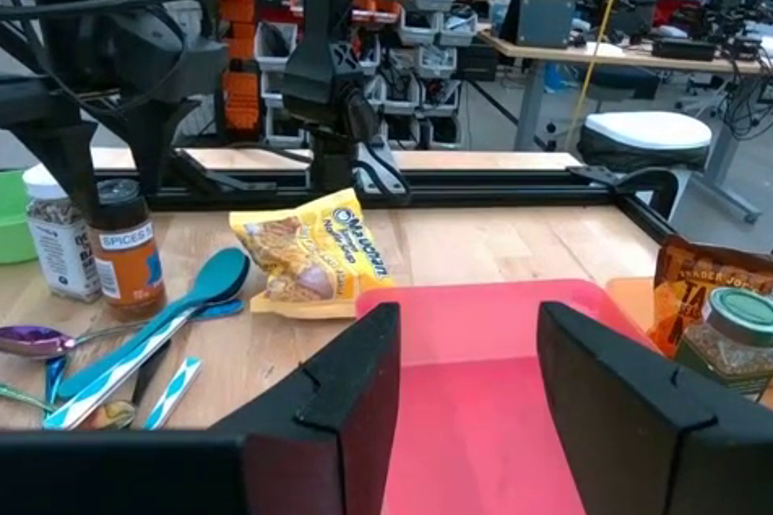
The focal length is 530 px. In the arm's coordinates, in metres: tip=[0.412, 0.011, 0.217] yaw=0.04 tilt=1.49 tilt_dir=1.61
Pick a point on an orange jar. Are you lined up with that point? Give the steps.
Orange jar: at (127, 263)
Where the gripper would land if lowered vertically: below the picture
Error right in the picture ≈ -0.220 m
Error up in the picture ≈ 0.253 m
Picture right, in the arm's axes = (cos(yaw), sin(yaw)) = (cos(0.04), sin(0.04)) = (0.999, 0.040)
Picture up, in the arm's axes = (-sin(yaw), cos(yaw)) = (-0.040, 0.999)
Move = error right × picture right + error up × picture up = -0.220 × (0.999, 0.040) + 0.253 × (-0.040, 0.999) = (-0.230, 0.244) m
Goal = tip + move = (0.412, 0.011) + (-0.230, 0.244) = (0.182, 0.255) m
Length of the move = √((-0.230)² + 0.244²) = 0.335 m
Lined up (within 0.02 m)? 0.335 ≥ 0.02, so no
